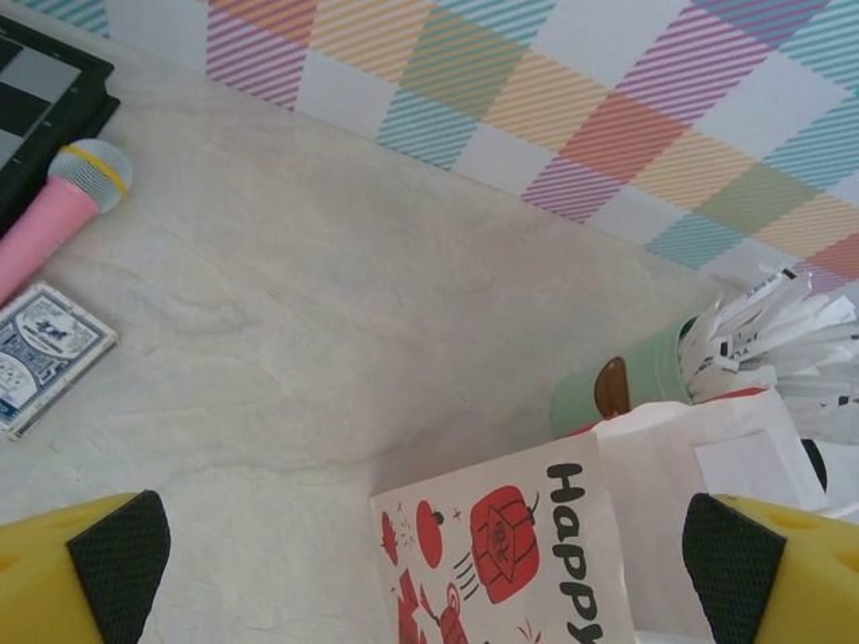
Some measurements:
Printing this photo line by line beginning at the top, would the blue card deck located at (x=47, y=357) start printing later than the pink microphone located at (x=54, y=208)? yes
If a rail moved the gripper sideways until it reached the blue card deck located at (x=47, y=357), would it carry the gripper right or left in the camera image? left
